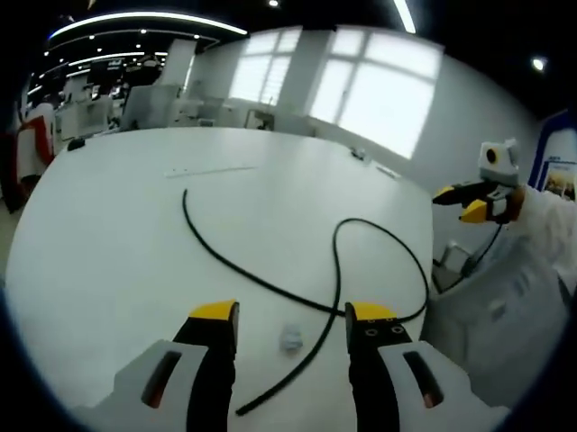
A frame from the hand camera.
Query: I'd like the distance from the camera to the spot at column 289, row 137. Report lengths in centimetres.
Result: Somewhere near 127.0 cm.
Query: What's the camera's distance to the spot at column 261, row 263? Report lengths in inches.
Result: That's 10.3 in.
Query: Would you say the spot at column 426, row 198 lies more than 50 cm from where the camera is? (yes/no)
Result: Yes
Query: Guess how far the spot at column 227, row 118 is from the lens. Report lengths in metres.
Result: It's roughly 2.921 m from the lens.
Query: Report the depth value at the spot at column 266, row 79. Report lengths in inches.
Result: That's 113.7 in.
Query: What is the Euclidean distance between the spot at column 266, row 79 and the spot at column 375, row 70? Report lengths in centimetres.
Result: It comes to 202.3 cm.
